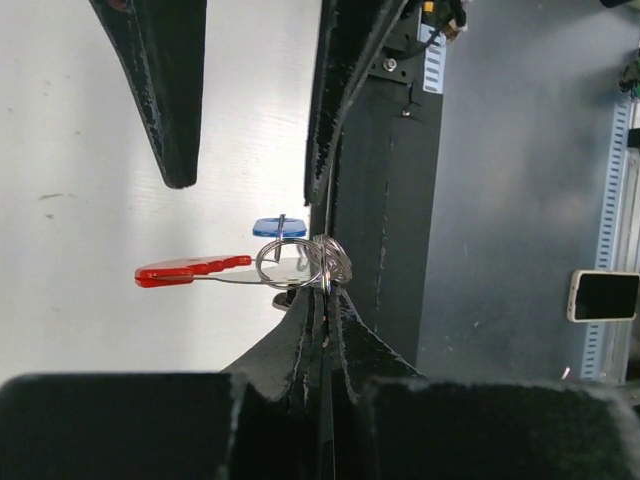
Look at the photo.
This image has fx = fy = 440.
which one closer to camera, pixel x=16, y=288 or pixel x=230, y=304?
pixel x=16, y=288
Estimate the true distance between pixel x=201, y=296 and pixel x=295, y=408. (in cm) A rough figure will do.
39
Guess how far pixel x=201, y=296 is from the lens. (in cm) A rough figure will do.
42
